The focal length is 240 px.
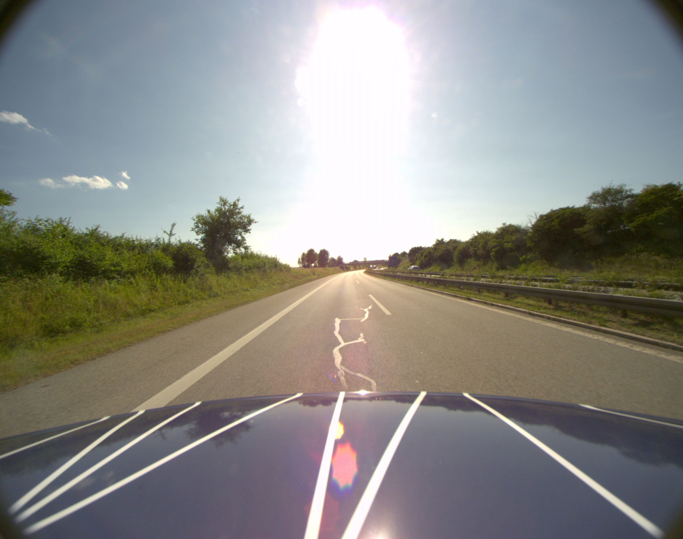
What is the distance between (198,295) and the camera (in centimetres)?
1433

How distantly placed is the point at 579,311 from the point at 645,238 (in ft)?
82.2

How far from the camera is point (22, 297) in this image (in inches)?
286

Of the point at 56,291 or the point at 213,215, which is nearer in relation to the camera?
the point at 56,291

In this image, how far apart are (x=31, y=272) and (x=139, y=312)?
3.27 metres

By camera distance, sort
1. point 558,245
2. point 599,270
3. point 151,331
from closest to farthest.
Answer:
1. point 151,331
2. point 599,270
3. point 558,245

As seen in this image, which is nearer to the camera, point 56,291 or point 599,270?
point 56,291

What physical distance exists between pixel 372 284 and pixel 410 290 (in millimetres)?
7191

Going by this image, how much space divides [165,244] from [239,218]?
8693 mm

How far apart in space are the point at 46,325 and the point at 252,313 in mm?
5700

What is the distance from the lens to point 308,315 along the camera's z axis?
8870 millimetres

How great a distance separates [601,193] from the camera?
2290cm

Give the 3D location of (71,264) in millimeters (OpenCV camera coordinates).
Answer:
(-10783, -323, 9544)

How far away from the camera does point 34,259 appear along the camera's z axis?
8.15m

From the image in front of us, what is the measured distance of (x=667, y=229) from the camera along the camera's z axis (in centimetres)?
1934

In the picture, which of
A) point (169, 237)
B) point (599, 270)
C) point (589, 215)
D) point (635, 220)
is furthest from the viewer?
point (589, 215)

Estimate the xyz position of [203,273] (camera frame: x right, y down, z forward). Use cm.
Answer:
(-973, 6, 1677)

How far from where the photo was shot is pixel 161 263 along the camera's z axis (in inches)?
550

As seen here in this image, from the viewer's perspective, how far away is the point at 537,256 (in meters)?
31.2

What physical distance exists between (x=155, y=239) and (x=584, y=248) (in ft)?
127

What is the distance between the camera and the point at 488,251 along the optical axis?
4193 cm

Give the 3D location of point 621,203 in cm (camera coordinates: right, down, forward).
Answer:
(2579, -634, 2222)

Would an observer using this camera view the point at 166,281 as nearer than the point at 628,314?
No
